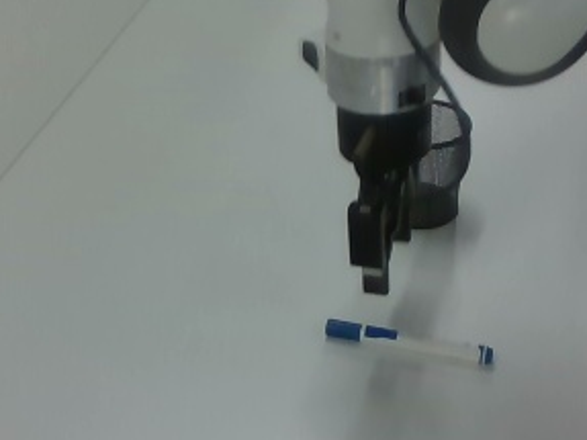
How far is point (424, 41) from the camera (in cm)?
91.6
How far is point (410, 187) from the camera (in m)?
1.05
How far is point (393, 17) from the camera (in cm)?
90.0
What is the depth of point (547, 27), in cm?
79.8
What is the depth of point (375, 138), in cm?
96.4
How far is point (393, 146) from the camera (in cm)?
96.6
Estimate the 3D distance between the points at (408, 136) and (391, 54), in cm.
7.6
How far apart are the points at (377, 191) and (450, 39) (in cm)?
18.0
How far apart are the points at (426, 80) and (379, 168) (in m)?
0.08
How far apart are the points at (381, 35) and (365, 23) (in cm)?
1.5
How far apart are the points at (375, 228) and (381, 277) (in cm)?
6.7
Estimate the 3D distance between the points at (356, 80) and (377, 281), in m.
0.18
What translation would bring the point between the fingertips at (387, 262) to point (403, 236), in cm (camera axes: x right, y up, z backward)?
1.9, 2.3, -2.5
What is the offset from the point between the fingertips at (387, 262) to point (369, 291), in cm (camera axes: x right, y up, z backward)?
-2.3, -2.3, 3.9
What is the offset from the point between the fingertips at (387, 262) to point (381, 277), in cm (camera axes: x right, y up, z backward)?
-1.5, -1.1, 4.9
